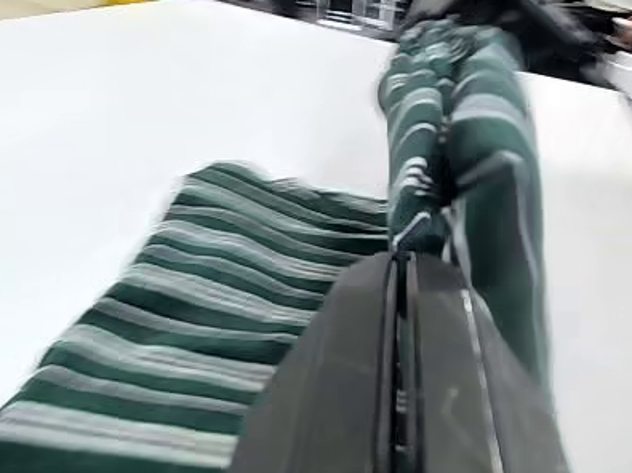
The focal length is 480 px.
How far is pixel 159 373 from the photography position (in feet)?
0.56

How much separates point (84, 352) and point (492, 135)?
0.15 metres

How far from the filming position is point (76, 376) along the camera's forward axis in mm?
171

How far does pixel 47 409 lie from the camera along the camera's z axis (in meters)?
0.16

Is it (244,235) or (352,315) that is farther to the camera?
(244,235)

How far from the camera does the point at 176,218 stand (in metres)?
0.25

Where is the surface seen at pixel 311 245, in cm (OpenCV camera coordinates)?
(-0.2, 0.4, 24.2)

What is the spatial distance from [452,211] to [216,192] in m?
0.18

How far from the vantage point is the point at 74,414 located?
162 mm

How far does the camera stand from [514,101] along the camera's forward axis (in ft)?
0.38

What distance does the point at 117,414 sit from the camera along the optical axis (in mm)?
162

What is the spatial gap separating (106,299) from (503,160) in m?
0.16

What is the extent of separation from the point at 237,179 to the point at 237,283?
0.09m

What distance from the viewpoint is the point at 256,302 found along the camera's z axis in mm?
201

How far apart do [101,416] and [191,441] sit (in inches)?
1.15

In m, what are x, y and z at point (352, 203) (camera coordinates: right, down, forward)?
(0.022, -0.019, 0.281)

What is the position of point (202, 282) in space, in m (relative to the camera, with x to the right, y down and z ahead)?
(-0.046, 0.019, 0.209)

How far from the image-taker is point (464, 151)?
0.347 ft
